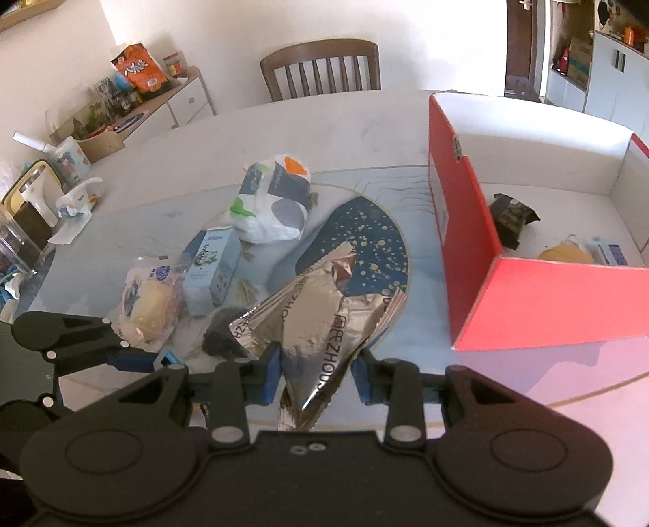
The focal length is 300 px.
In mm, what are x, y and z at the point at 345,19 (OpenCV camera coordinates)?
(105, -967, 822)

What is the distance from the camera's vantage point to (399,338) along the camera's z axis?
0.721 ft

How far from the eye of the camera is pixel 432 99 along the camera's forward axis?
9.04 inches

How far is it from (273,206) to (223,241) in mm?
59

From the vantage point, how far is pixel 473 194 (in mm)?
151

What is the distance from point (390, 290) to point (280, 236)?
11.7 cm

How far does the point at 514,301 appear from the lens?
14.0 cm

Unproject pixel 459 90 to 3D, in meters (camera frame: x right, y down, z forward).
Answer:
(0.596, -0.785, 0.990)

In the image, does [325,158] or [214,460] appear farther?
[325,158]

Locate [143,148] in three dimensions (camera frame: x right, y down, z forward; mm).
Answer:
(-425, -315, 602)

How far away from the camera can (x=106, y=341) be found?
0.181 m

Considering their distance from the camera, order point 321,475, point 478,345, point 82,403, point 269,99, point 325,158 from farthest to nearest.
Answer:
point 269,99, point 325,158, point 82,403, point 478,345, point 321,475

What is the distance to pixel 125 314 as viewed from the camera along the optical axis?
241mm

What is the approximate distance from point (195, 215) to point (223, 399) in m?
0.344

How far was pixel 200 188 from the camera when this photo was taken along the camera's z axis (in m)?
0.405

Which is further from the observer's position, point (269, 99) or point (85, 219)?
point (269, 99)

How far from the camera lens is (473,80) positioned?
93.7 centimetres

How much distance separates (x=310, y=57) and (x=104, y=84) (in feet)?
2.792

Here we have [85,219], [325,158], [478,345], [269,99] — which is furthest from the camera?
[269,99]

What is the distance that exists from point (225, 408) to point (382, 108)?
0.530m

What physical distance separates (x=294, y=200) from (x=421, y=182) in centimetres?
14.9

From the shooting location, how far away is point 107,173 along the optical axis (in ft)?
1.893

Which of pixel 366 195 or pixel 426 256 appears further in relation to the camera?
pixel 366 195
